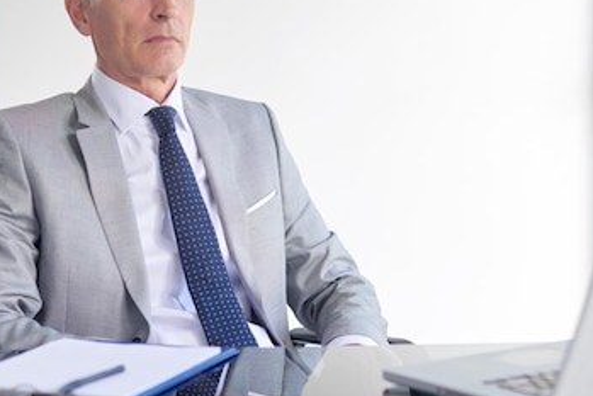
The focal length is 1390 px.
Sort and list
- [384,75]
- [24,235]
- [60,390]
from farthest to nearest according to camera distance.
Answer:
[384,75] → [24,235] → [60,390]

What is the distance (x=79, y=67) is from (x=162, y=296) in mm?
1788

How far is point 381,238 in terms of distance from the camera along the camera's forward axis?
4.12 metres

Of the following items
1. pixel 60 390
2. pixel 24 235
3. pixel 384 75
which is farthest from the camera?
pixel 384 75

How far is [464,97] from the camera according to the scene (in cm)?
409

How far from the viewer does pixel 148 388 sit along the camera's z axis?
5.21 feet

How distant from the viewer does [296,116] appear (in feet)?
13.4

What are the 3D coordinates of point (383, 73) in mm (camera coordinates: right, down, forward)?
(256, -366, 4082)

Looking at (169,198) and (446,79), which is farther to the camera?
(446,79)

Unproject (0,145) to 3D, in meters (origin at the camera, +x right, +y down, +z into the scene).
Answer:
(-0.50, -0.09, 2.34)

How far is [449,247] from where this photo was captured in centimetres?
413

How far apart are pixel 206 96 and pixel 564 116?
178 centimetres

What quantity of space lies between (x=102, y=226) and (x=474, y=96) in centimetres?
200

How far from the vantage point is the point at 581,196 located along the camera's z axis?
414cm

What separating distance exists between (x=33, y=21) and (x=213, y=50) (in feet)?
1.72

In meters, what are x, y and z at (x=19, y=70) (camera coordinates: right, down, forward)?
(-0.80, -0.37, 4.01)

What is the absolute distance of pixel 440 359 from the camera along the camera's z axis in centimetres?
179

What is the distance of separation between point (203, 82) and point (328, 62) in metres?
0.37

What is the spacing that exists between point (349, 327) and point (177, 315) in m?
0.29

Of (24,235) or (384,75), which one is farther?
(384,75)

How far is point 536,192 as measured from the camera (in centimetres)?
413

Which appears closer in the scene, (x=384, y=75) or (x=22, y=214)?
(x=22, y=214)

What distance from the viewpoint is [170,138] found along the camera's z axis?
8.01 ft
